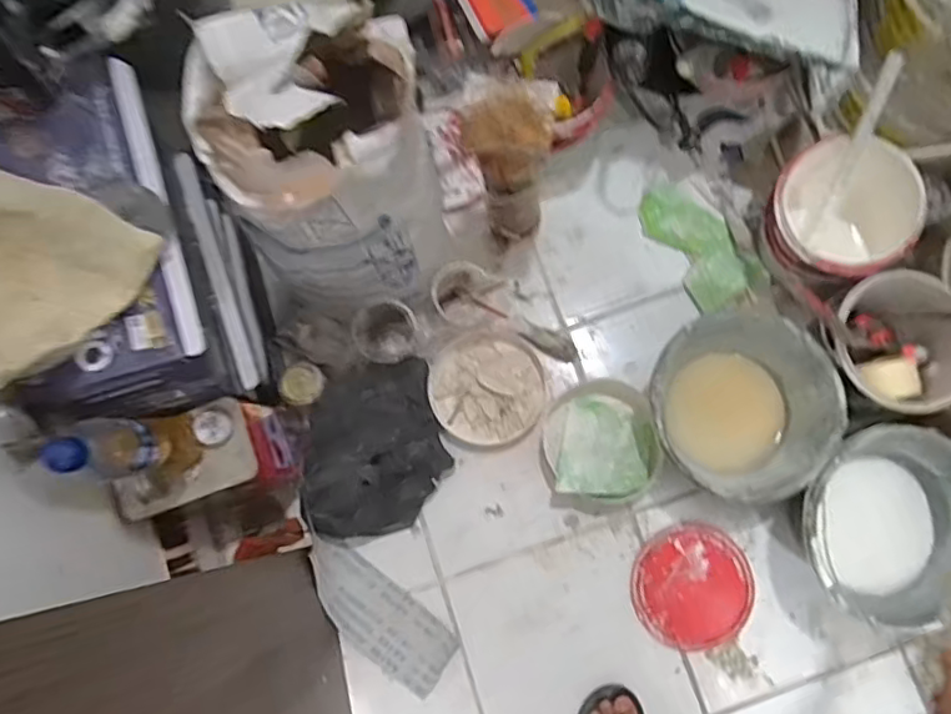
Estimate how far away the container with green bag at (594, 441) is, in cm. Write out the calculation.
Opposite edges: (601, 378), (601, 505)
Physical size ~ 18.9 cm
Apparent size = 505 - 378 = 127 px
Focal length ~ 700 px
Distance from the camera = focal length * physical size / apparent size = 700 * 18.9 / 127 = 104.2 cm
